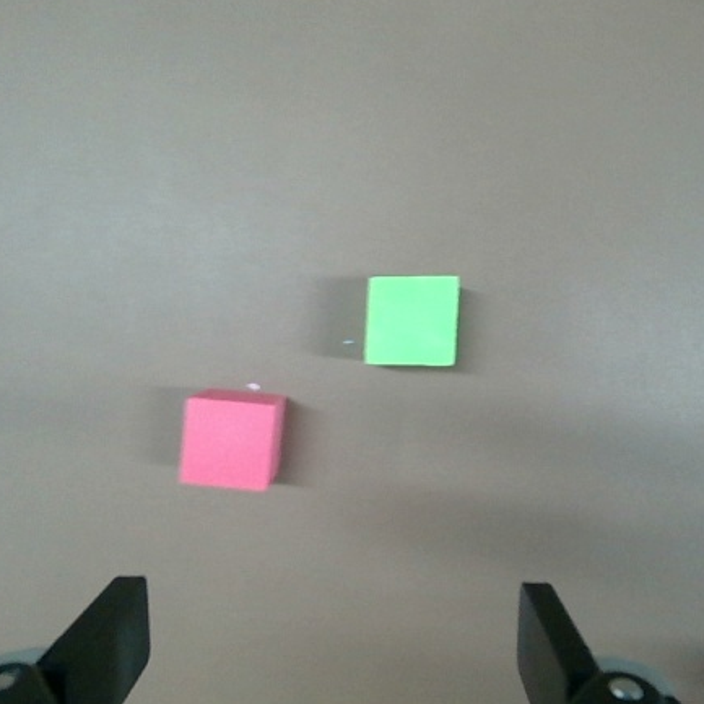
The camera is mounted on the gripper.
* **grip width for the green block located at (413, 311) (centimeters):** 6.0
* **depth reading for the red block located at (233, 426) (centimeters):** 43.1
